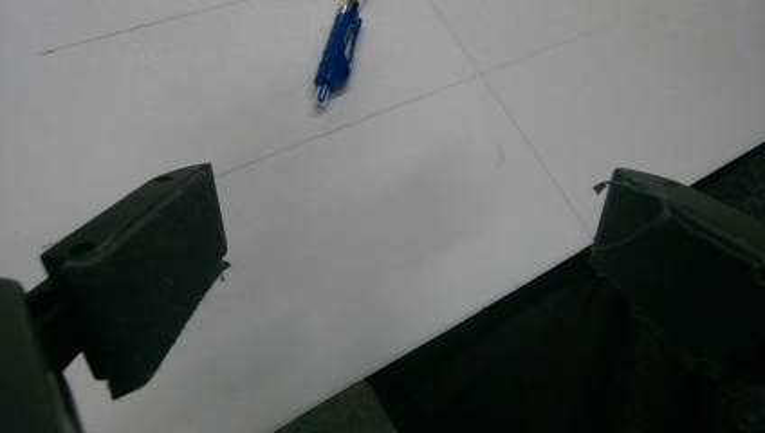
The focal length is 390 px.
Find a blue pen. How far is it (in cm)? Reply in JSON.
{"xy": [336, 65], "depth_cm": 19.5}
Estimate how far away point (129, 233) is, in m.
0.06
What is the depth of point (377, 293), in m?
0.17
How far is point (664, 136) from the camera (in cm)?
22.4
